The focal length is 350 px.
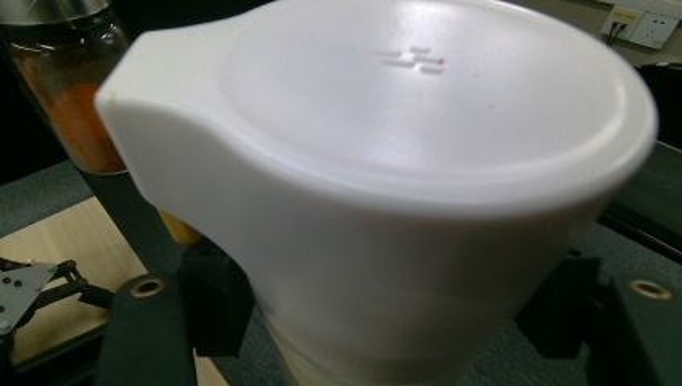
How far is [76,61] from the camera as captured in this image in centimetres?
17.3

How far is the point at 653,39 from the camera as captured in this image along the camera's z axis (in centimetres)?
120.7

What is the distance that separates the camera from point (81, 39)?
169mm

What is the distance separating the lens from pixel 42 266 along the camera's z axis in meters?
0.280

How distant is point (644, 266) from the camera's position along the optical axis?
0.608ft

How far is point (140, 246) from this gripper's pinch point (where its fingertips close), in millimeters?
134

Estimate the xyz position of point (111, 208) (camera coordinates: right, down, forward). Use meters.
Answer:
(-0.132, 0.009, 0.201)

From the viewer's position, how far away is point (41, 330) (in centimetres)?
35.1

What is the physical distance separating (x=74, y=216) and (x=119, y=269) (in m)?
0.123

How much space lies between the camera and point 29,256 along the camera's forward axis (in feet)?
1.350

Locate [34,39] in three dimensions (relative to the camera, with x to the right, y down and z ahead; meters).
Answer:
(-0.143, -0.072, 0.163)

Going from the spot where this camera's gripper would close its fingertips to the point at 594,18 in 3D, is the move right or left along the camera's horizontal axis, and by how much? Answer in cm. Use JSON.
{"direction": "right", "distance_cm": 94.3}

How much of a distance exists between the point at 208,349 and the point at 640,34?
5.538ft

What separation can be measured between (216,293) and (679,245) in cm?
107.2

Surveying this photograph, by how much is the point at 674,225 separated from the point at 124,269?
1.132m

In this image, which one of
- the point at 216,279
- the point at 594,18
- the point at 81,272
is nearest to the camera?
the point at 216,279

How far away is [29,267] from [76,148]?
143 millimetres

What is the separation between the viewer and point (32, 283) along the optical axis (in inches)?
10.61

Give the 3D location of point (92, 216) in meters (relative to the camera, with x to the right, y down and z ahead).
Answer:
(-0.328, 0.031, 0.459)

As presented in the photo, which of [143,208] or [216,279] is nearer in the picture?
[216,279]

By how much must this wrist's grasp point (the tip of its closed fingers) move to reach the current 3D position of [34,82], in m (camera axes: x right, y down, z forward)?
(-0.164, -0.062, 0.064)

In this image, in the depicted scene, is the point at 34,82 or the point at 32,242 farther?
the point at 32,242

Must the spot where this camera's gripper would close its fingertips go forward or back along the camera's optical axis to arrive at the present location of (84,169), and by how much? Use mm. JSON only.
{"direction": "forward", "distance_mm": 105}

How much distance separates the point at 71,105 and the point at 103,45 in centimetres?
3.7

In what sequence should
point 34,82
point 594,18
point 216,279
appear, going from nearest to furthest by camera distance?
point 216,279, point 34,82, point 594,18

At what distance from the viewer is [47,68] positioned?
6.73 inches

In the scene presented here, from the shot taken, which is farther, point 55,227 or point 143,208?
point 55,227
